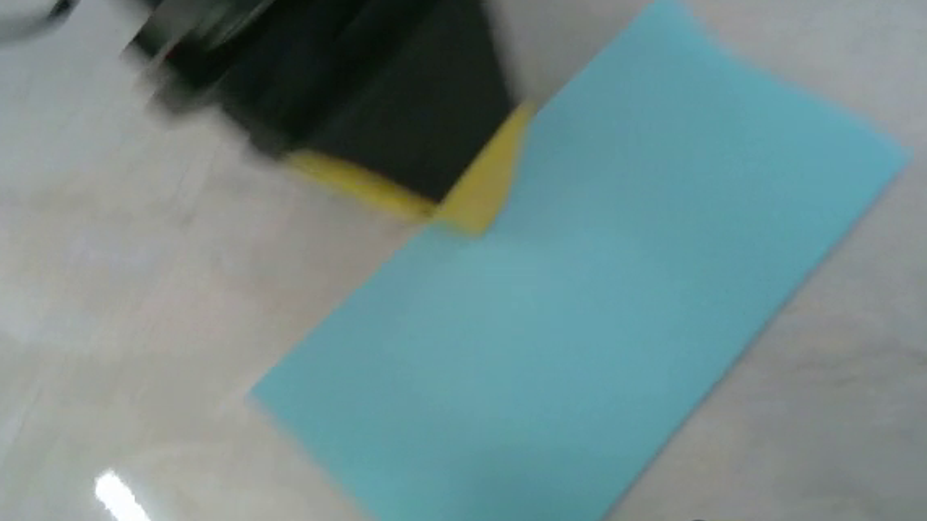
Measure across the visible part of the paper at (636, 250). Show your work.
Actual size ≈ 19.6 cm
Edge pixels: (371, 516), (797, 90)
Size in pixels = √((797 − 371)² + (516 − 90)²) = 602 px
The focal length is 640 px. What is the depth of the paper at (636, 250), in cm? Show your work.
Depth = focal length × actual size / size in pixels = 640 × 19.6 / 602 = 20.8 cm
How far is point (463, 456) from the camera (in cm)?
19.0
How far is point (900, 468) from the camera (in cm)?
17.1
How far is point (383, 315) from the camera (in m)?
0.207
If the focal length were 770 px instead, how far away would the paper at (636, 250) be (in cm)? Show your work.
Depth = focal length × actual size / size in pixels = 770 × 19.6 / 602 = 25.1 cm
